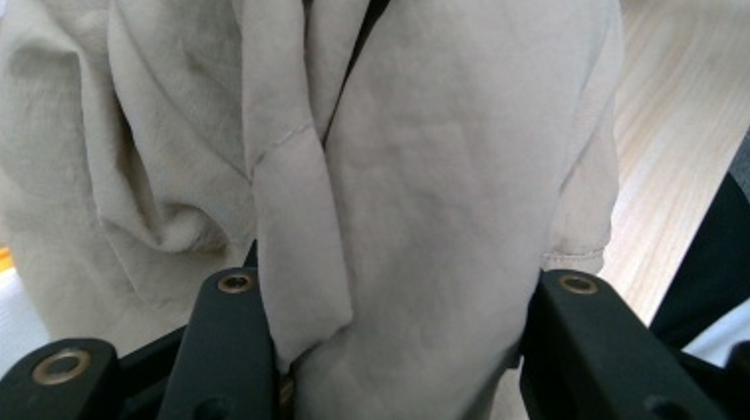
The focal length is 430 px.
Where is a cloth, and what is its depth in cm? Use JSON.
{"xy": [413, 179], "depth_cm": 6.5}
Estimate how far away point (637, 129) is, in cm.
19.6
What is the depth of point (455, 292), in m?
0.07
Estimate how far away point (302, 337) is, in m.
0.07
